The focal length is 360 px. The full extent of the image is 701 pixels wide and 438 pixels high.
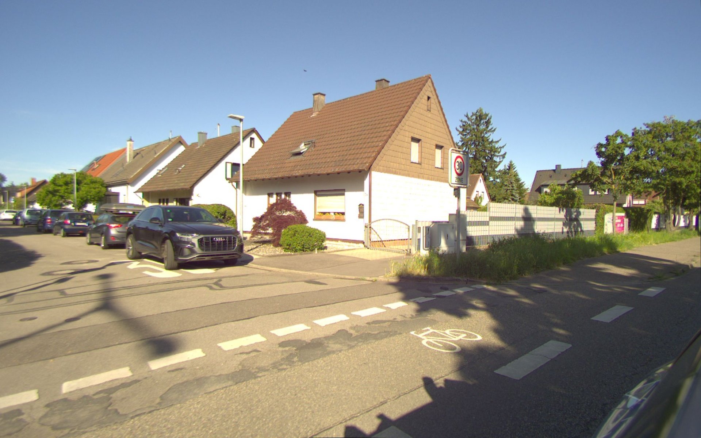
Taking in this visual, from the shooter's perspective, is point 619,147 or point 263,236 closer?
point 263,236

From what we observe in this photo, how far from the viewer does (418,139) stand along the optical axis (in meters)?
17.2

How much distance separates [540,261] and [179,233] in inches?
391

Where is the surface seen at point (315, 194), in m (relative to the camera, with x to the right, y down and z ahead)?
(-1.43, -0.92, 17.43)

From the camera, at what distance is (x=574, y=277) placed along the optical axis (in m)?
9.28

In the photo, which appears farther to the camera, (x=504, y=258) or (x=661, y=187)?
(x=661, y=187)

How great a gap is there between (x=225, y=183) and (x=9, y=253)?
46.3 ft

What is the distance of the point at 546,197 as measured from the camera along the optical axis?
2338cm

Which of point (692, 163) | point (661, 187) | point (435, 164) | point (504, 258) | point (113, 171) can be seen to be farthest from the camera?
point (113, 171)

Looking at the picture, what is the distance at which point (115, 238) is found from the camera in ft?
46.2

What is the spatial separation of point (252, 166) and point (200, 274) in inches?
509

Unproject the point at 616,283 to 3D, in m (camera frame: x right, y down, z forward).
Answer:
(6.36, 1.55, 8.52)

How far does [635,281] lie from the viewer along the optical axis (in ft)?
29.0

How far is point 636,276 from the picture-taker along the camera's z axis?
9.60m

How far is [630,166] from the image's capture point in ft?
59.7

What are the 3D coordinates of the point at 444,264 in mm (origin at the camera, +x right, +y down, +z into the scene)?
(2472, 1190, 9079)

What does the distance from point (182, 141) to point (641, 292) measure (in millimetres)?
40776

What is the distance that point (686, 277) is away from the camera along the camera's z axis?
9.42m

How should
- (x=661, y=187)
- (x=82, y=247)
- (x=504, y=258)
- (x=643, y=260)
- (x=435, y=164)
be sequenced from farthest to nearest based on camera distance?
1. (x=661, y=187)
2. (x=435, y=164)
3. (x=82, y=247)
4. (x=643, y=260)
5. (x=504, y=258)

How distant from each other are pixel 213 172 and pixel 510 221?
19495 millimetres

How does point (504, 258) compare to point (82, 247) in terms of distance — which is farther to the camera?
point (82, 247)

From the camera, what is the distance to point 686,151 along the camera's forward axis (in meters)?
27.7

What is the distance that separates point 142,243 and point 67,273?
6.74 ft
